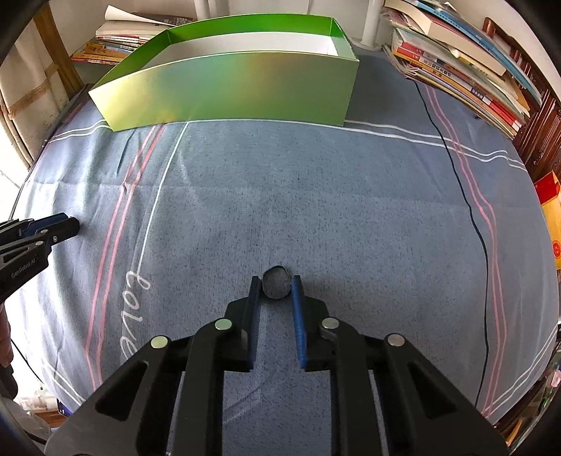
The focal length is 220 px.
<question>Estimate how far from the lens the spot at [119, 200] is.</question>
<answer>15.8 centimeters from the camera.</answer>
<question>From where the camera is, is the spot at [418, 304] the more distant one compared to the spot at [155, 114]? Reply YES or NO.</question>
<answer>NO</answer>
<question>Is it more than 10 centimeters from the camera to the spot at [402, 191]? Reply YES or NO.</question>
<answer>YES</answer>
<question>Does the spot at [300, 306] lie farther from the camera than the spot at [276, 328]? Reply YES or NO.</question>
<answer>NO</answer>
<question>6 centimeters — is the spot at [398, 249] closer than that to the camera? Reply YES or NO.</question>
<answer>NO</answer>
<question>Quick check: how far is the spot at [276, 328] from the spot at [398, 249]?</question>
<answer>Estimated: 10.1 centimeters.</answer>
